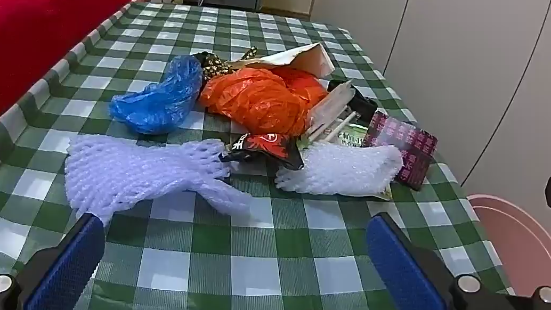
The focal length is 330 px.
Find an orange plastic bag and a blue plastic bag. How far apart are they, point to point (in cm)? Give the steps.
Orange plastic bag: pixel (256, 98), depth ≈ 28.8 cm
Blue plastic bag: pixel (155, 110), depth ≈ 30.5 cm
Gap in the image plane ≈ 9.5 cm
Depth gap = 30.5 − 28.8 = 1.7 cm
Distance = √(gap in the image plane² + depth gap²) = √(9.5² + 1.7²) = 9.7 cm
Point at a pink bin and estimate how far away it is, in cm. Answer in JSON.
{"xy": [504, 218], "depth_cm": 33.6}
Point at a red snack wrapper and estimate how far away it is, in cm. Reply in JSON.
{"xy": [415, 144], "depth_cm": 29.3}
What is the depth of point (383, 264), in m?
0.090
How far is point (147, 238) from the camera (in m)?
0.214
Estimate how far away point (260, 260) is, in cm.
21.2
